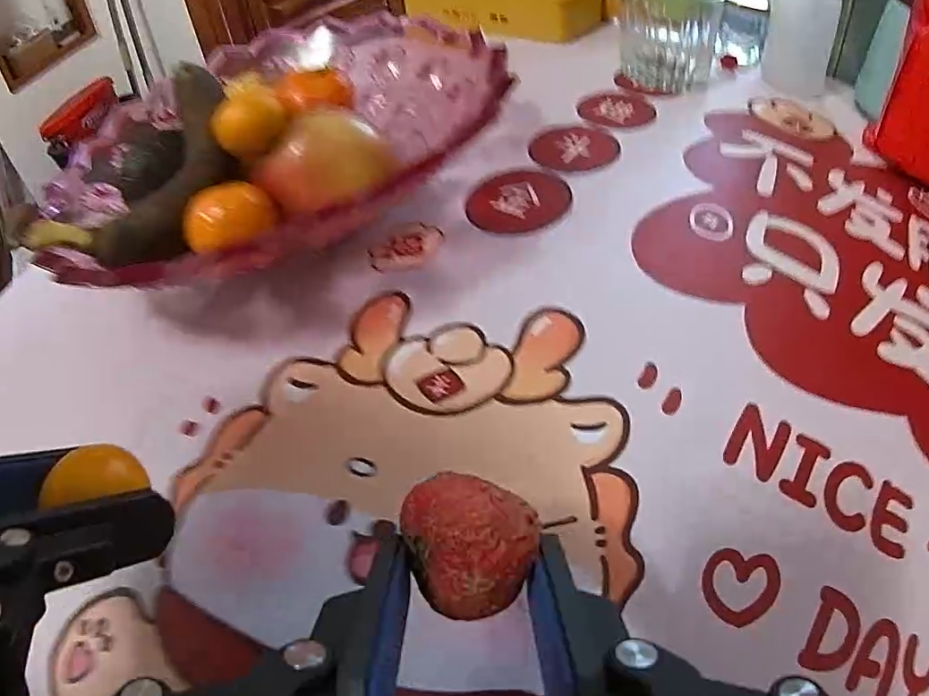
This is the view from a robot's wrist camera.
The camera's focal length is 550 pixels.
Question: Would the orange located at (94, 473) have to move leftward in the picture to reach its centre?
[A] yes [B] no
Answer: B

Question: An arrow in the image starts at the red lychee and ends at the orange located at (94, 473). Ignoring vertical movement, which way does it point, left or right?
[A] right [B] left
Answer: B

